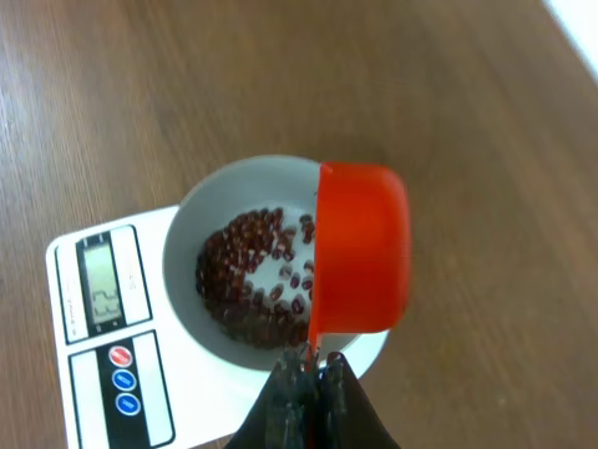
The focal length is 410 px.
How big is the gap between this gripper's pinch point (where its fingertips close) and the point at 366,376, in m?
0.206

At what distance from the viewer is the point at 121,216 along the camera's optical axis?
0.307 m

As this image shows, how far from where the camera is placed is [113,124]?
13.07 inches

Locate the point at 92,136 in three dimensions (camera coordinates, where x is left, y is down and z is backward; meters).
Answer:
(0.163, -0.070, -0.327)

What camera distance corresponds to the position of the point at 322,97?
0.358 meters

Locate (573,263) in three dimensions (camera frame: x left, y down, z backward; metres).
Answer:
(-0.230, 0.033, -0.325)

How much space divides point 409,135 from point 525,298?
0.166m

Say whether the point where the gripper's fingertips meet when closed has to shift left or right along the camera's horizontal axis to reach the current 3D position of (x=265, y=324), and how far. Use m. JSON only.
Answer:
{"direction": "left", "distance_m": 0.024}

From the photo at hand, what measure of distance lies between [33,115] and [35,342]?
0.177 m

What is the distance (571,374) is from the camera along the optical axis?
0.294 metres

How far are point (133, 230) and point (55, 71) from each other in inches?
6.71

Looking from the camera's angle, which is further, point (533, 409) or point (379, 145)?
point (379, 145)

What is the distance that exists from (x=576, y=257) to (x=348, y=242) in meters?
0.321

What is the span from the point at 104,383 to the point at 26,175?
6.68 inches

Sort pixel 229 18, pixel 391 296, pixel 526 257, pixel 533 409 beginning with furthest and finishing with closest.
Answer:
pixel 229 18 → pixel 526 257 → pixel 533 409 → pixel 391 296

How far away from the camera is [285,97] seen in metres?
0.355

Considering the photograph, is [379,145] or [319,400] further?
[379,145]

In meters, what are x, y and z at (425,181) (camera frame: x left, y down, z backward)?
(-0.108, -0.037, -0.339)

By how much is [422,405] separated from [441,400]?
15 mm

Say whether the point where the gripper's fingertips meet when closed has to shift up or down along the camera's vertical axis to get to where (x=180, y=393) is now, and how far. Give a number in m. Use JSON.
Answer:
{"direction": "down", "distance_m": 0.068}

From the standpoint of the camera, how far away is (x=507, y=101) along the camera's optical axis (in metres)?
0.375

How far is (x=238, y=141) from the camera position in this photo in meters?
0.336

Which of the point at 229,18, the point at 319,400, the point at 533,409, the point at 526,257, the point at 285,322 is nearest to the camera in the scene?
the point at 319,400

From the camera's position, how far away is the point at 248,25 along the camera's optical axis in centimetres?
37.8

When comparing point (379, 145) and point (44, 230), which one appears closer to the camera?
point (44, 230)

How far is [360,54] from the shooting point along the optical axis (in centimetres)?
37.8

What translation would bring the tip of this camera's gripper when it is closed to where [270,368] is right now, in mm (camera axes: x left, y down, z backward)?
(19, 40, -115)
